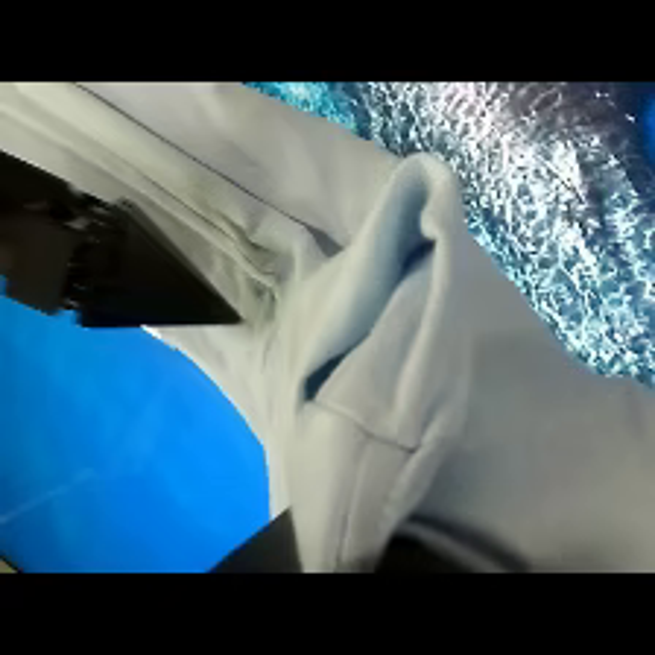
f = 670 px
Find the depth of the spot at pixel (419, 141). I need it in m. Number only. 0.387
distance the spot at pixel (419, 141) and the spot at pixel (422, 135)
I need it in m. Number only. 0.004
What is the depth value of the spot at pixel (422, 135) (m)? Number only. 0.386
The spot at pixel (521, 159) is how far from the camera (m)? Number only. 0.363
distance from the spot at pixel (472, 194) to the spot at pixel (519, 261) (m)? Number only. 0.046
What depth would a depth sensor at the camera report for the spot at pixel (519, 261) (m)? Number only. 0.364
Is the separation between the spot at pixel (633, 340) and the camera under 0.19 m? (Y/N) N
